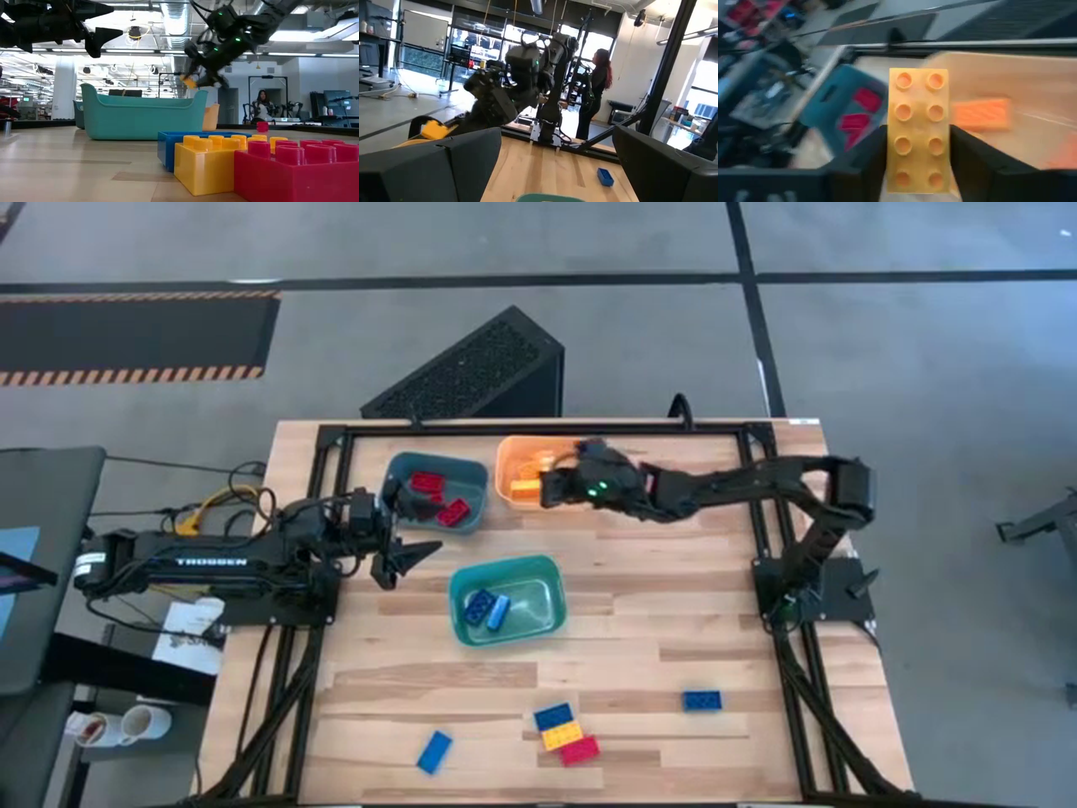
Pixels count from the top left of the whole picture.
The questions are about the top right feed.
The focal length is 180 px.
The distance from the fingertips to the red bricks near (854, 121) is 258 millimetres.
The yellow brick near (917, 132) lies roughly 17 millimetres from the fingertips.
